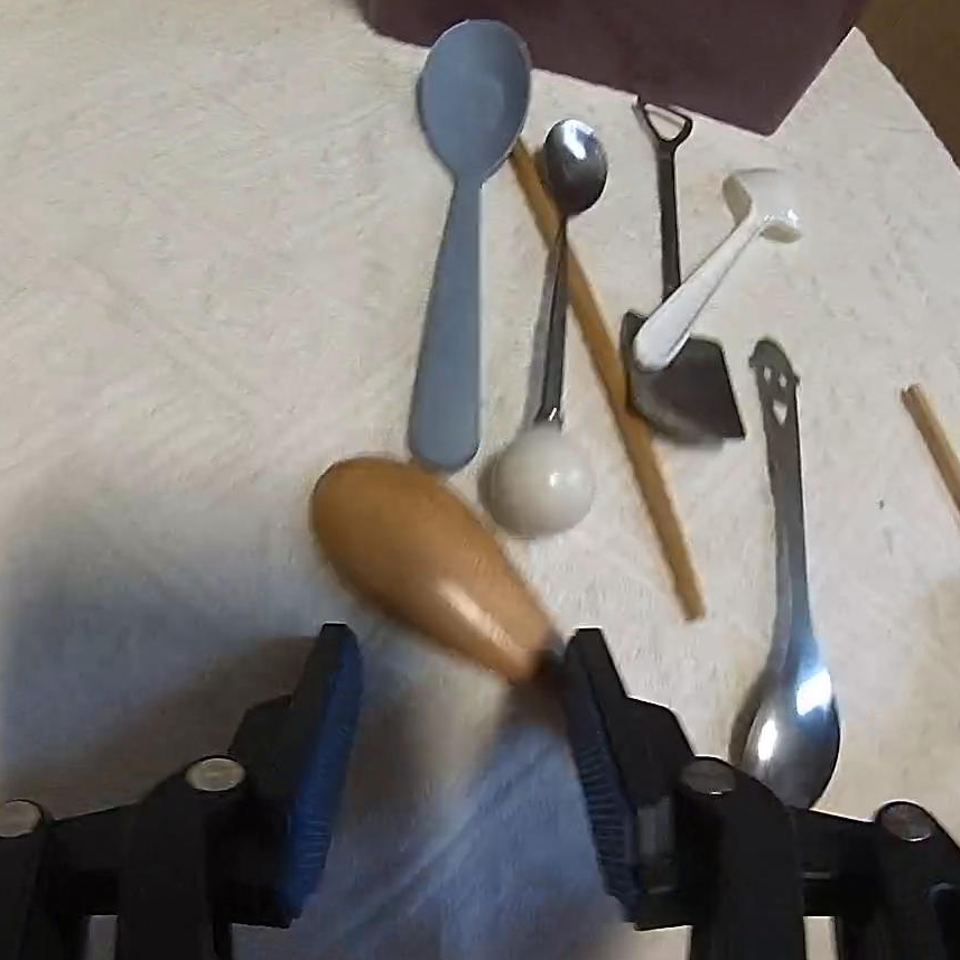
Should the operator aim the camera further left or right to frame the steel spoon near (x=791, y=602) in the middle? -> Right
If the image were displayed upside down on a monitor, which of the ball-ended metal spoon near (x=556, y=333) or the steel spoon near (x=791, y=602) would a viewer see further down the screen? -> The ball-ended metal spoon
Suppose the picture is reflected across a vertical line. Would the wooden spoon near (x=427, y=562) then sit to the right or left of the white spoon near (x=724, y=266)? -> Right
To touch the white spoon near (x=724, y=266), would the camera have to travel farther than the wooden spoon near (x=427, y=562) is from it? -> Yes
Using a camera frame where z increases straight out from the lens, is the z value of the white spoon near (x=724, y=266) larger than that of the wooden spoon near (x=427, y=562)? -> Yes
